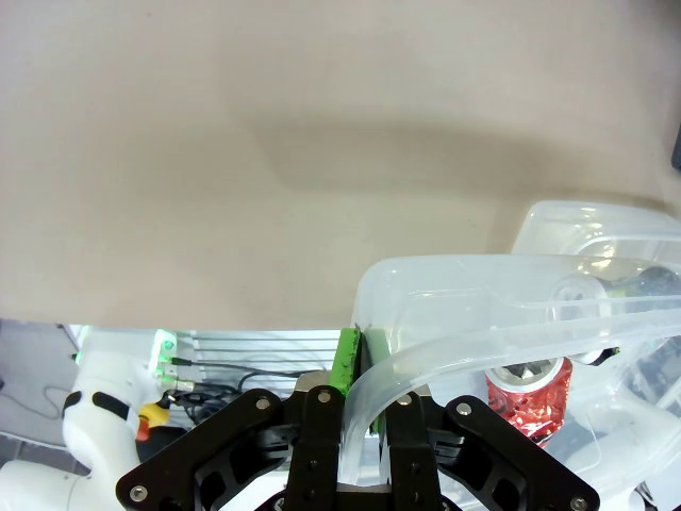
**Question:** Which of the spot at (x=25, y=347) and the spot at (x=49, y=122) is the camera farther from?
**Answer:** the spot at (x=25, y=347)

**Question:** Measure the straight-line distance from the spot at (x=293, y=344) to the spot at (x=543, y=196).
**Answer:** ~476 mm

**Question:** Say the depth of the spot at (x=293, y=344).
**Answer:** ~670 mm

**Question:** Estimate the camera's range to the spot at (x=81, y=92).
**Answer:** ~251 mm

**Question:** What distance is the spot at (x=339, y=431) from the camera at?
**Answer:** ~94 mm

